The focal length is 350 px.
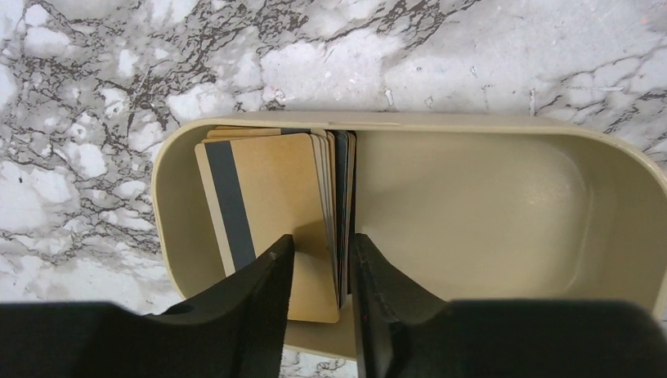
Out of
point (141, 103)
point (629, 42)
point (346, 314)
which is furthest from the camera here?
point (141, 103)

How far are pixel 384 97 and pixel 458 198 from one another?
0.055 meters

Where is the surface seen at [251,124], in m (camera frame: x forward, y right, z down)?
(0.130, -0.030, -0.023)

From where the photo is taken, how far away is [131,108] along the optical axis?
19.8 centimetres

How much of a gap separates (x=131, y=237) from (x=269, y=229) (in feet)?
0.421

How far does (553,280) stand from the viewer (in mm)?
152

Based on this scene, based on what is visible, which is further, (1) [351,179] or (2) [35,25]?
(2) [35,25]

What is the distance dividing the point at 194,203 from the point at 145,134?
0.202 ft

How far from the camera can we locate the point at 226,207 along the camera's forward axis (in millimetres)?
156

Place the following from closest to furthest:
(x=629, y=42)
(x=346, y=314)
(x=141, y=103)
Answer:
(x=629, y=42) < (x=346, y=314) < (x=141, y=103)

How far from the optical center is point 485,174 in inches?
5.91

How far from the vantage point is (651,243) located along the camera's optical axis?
0.109 meters

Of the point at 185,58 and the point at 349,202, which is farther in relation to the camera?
the point at 185,58

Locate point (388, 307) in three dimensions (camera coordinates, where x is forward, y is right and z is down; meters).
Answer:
(0.072, 0.011, 0.024)

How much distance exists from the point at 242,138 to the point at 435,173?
0.275ft

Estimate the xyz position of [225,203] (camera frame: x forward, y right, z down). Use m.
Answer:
(0.156, -0.047, 0.006)

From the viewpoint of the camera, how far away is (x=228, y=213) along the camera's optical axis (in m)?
0.157

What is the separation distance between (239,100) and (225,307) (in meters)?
0.126

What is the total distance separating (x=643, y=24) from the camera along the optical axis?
0.401 ft

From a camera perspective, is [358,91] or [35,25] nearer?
[358,91]

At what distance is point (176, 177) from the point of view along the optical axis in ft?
0.516

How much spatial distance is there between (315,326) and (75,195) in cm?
18.4

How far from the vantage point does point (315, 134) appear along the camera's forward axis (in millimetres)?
137
